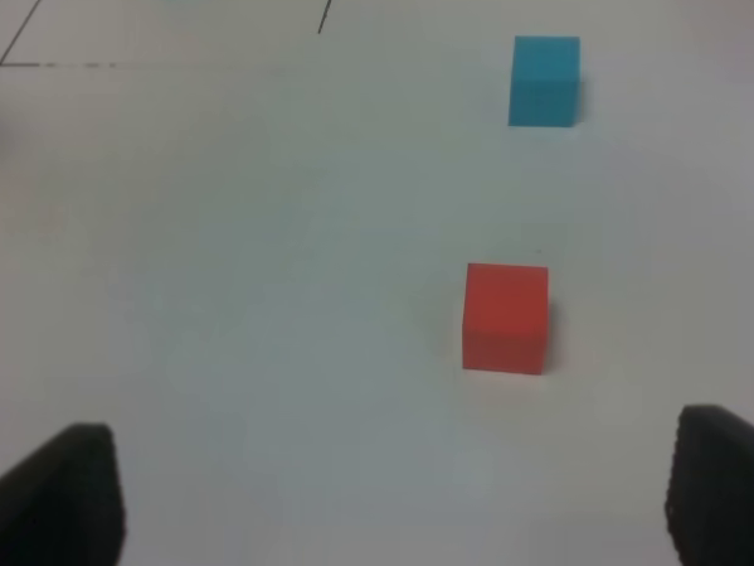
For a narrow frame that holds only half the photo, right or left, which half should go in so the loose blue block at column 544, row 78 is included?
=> right
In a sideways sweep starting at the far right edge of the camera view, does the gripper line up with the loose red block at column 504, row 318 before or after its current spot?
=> before
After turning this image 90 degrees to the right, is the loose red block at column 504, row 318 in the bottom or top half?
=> bottom
